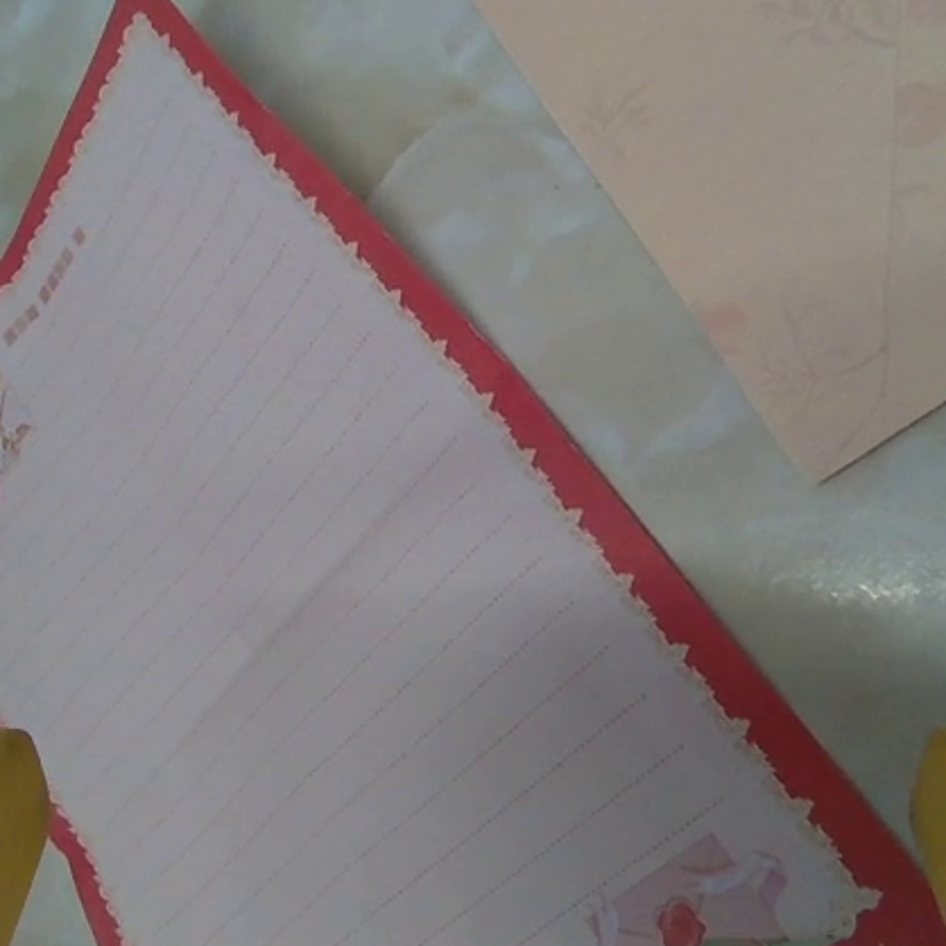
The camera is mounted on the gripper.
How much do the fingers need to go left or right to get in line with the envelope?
Right: 2.2 inches.
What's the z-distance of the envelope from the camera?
4.8 inches.
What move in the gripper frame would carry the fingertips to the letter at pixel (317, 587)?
Left: 1.3 inches, then down: 1.3 inches, then forward: 3.1 inches.
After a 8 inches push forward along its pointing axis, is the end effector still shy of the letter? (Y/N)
N.
